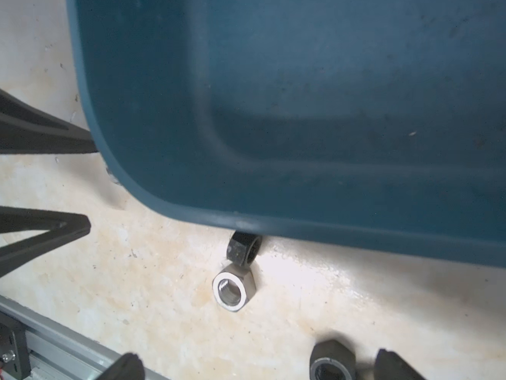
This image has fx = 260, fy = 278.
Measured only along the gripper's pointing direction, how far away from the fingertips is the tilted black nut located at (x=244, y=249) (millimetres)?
53 mm
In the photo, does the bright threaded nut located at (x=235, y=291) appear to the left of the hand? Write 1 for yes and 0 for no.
1
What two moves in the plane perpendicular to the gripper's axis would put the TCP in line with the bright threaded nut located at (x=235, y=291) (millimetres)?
left by 17 mm, then down by 29 mm
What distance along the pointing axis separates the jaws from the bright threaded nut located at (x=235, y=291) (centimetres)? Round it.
6 cm
